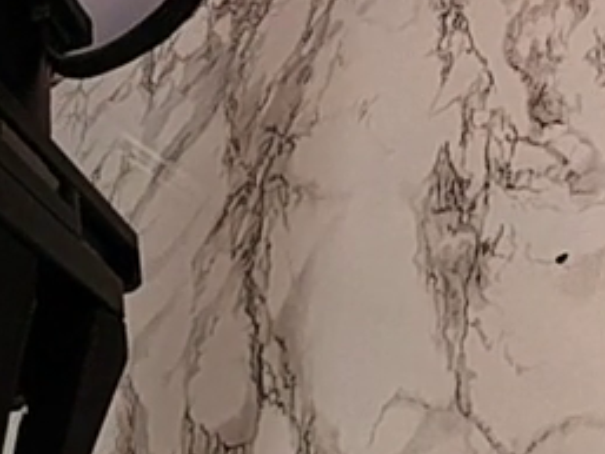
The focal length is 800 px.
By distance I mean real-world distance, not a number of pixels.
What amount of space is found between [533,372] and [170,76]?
415 millimetres

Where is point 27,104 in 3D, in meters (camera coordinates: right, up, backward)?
(-0.053, 0.025, -0.148)

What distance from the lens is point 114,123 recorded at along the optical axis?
24.97 inches

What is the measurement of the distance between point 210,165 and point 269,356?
0.166 meters

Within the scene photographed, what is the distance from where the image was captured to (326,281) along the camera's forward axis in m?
0.373

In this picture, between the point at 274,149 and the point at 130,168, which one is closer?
the point at 274,149

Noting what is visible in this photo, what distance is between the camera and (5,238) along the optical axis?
113mm

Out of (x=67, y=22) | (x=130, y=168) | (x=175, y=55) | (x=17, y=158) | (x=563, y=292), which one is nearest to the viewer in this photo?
(x=17, y=158)

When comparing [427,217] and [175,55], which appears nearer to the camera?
[427,217]

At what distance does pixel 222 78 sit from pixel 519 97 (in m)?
0.253

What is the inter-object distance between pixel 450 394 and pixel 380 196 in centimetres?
11.5

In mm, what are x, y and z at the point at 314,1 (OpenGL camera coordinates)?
(8, 151, -517)

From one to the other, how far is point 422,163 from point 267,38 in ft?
0.673

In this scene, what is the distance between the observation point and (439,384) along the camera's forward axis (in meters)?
0.300

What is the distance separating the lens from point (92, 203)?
0.528ft

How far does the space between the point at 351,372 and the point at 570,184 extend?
0.120 meters

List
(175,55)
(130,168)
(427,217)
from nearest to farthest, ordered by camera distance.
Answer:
(427,217), (130,168), (175,55)

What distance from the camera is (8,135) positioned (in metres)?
0.124

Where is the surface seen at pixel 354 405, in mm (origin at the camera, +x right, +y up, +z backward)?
(22, -73, -322)

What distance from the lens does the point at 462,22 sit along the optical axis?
0.404m

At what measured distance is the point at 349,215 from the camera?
1.260 feet

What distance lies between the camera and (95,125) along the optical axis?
66.2 centimetres

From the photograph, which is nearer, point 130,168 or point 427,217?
point 427,217
